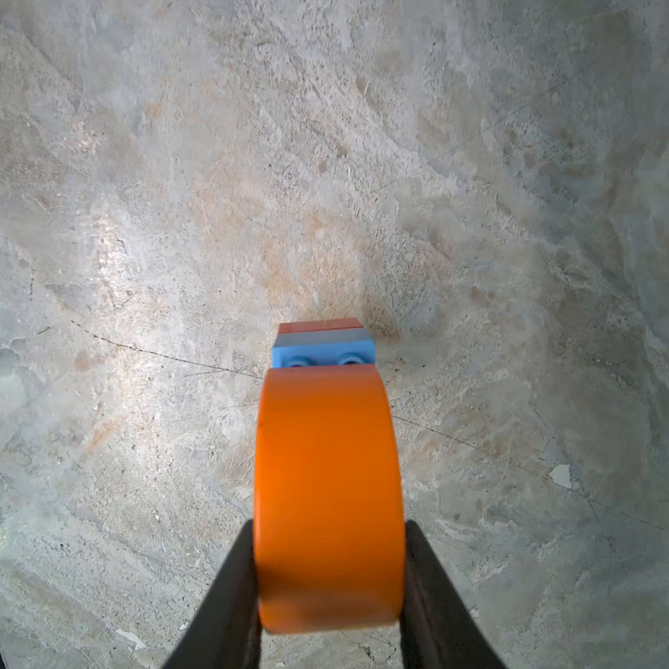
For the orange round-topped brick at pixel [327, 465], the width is 1.2 inches.
